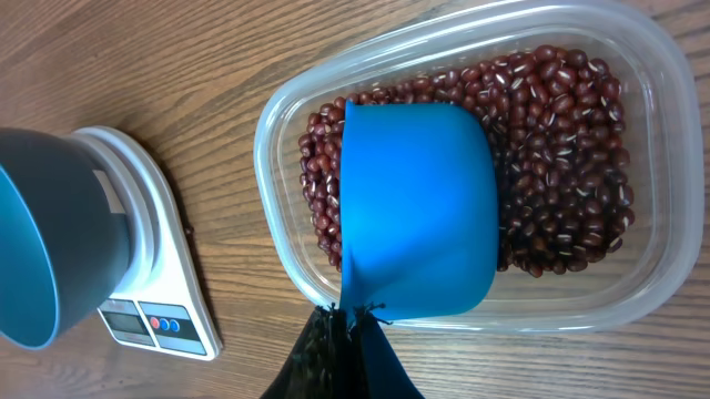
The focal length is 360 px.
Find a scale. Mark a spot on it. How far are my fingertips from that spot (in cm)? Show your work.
Where the fingertips would meet: at (351, 329), depth ≈ 9.5 cm
Scale: at (153, 311), depth ≈ 33.1 cm
Forward = object depth - fingertip depth = 33.1 - 9.5 = 23.6 cm
Right of the fingertips ≈ -18.3 cm
Down from the fingertips ≈ 7.2 cm
Total distance = sqrt(forward^2 + right^2 + down^2) = sqrt(23.6^2 + (-18.3)^2 + 7.2^2) = 30.7 cm
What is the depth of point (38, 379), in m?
0.545
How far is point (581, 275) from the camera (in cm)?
18.6
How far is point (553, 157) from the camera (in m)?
0.141
